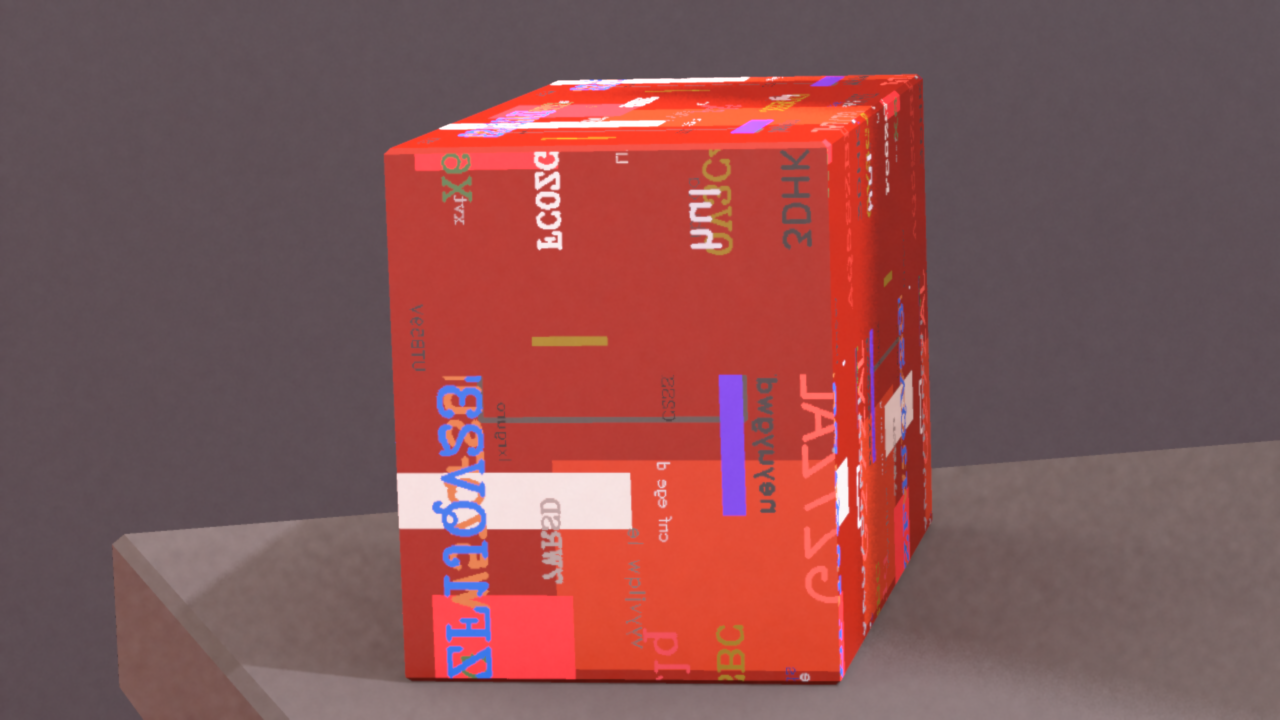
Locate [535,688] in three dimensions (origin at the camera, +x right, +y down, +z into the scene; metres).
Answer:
(-0.015, 0.048, 0.583)

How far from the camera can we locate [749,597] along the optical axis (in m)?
0.578

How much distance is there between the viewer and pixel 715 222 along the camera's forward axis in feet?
1.872

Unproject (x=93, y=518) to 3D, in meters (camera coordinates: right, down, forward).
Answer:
(-0.127, 0.037, 0.934)

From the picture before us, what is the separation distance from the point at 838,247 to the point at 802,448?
30mm

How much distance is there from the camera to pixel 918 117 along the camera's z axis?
0.681 metres

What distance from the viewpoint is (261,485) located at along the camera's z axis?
0.944 meters

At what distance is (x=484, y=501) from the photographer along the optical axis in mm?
583

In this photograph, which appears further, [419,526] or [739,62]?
[739,62]

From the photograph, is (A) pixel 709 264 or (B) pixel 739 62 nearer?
(A) pixel 709 264

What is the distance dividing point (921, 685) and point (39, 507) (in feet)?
1.300

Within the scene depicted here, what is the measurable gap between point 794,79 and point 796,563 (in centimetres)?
13.3

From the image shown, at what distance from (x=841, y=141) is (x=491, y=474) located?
0.229 feet

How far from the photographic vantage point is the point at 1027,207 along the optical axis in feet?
3.240

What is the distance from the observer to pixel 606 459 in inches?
22.78

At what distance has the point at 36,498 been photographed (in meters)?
0.929

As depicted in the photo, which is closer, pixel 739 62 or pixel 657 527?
pixel 657 527
